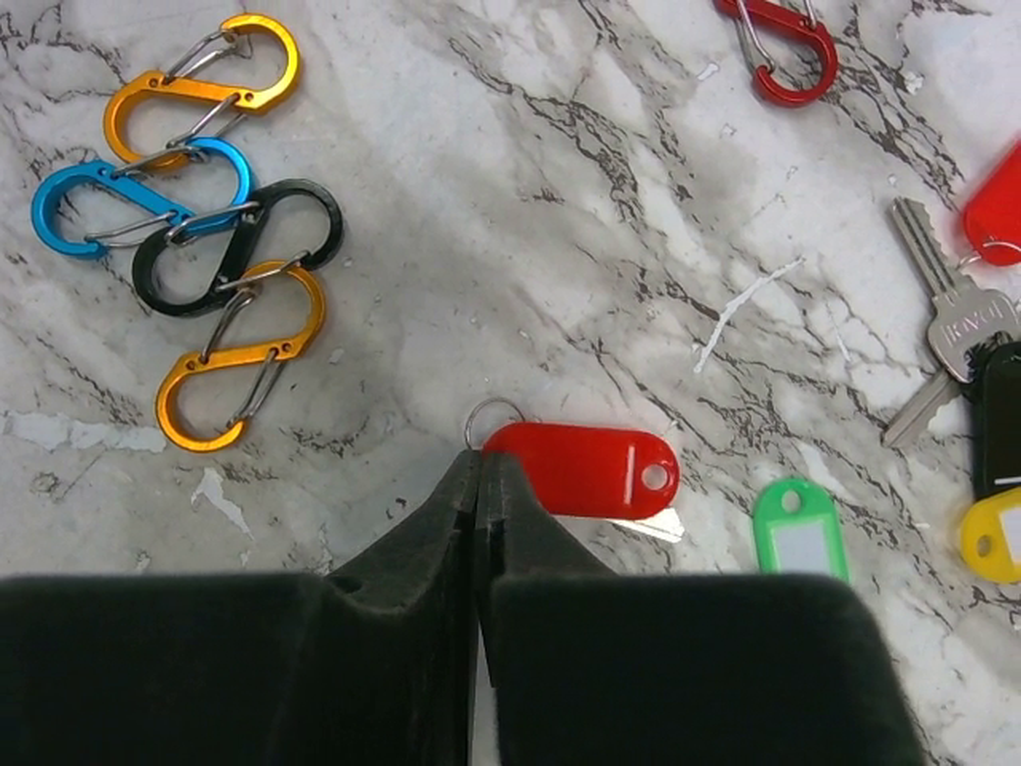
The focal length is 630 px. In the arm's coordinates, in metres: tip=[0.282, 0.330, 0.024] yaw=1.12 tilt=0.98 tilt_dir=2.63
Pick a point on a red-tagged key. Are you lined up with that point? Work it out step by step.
Red-tagged key: at (586, 471)
Going straight down, the gripper lands at: (483, 462)
Gap right in the image ≈ 0.025 m
Gap up in the image ≈ -0.003 m
Image right, in the arm's axes = (cos(yaw), sin(yaw)) = (cos(1.12), sin(1.12)) = (0.436, 0.900)
Image up, in the arm's axes = (-sin(yaw), cos(yaw)) = (-0.900, 0.436)
Move = gap right × image right + gap up × image up = 0.025 × (0.436, 0.900) + (-0.003) × (-0.900, 0.436) = (0.014, 0.021) m
Goal = tip + move = (0.282, 0.330) + (0.014, 0.021) = (0.296, 0.351) m
Distance to move = √(0.014² + 0.021²) = 0.025 m
Lined up (within 0.02 m)? 0.025 ≥ 0.02, so no
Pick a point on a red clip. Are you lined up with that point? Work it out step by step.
Red clip: at (806, 31)
Going straight down, the gripper lands at: (483, 462)
Gap right in the image ≈ 0.086 m
Gap up in the image ≈ 0.113 m
Image right, in the arm's axes = (cos(yaw), sin(yaw)) = (cos(1.12), sin(1.12)) = (0.436, 0.900)
Image up, in the arm's axes = (-sin(yaw), cos(yaw)) = (-0.900, 0.436)
Move = gap right × image right + gap up × image up = 0.086 × (0.436, 0.900) + 0.113 × (-0.900, 0.436) = (-0.064, 0.127) m
Goal = tip + move = (0.282, 0.330) + (-0.064, 0.127) = (0.218, 0.457) m
Distance to move = √((-0.064)² + 0.127²) = 0.142 m
Lined up (within 0.02 m)? 0.142 ≥ 0.02, so no
